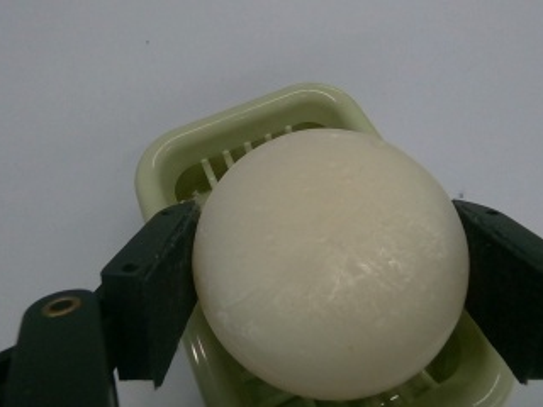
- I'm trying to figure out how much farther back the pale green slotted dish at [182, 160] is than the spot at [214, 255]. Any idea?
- 5.6 cm.
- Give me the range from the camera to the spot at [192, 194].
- 14.8 cm.
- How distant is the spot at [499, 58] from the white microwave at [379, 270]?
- White microwave not found.
